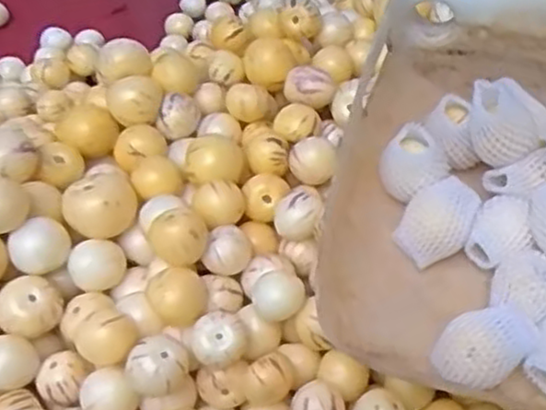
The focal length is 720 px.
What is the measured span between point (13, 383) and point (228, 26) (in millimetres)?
528

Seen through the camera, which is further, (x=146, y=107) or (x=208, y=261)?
(x=146, y=107)

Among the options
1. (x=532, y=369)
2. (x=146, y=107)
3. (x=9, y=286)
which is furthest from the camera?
(x=146, y=107)

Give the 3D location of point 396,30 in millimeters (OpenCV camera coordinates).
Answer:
(136, -193, 780)

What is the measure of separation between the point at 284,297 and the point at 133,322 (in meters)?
0.151

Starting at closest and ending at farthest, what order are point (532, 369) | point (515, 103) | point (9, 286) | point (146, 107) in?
point (532, 369) → point (515, 103) → point (9, 286) → point (146, 107)

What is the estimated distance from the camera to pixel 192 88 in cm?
96.6

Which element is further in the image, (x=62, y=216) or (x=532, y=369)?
(x=62, y=216)

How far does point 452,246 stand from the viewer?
0.727 meters

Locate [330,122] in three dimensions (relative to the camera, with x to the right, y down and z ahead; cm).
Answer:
(7.8, -11.2, 96.8)

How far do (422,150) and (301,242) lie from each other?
18.0 centimetres

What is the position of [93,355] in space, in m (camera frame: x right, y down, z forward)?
(-0.173, 0.148, 0.763)

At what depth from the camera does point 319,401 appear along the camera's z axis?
71.0cm

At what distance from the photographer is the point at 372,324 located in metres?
0.713

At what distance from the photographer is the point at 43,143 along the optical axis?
2.890ft

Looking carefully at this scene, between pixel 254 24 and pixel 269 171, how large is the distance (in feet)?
0.871

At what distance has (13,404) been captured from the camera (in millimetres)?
761

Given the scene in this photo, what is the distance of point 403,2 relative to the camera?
753 mm

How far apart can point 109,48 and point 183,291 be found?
1.233ft

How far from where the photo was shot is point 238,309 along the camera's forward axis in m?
0.802

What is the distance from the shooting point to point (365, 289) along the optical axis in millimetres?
734

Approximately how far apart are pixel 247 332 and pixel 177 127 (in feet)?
0.966

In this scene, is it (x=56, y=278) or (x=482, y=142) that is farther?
(x=56, y=278)
